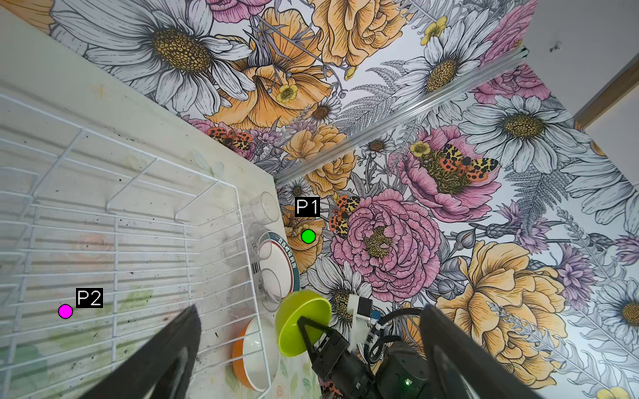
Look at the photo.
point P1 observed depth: 34.8 inches
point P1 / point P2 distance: 26.8 inches
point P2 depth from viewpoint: 10.3 inches
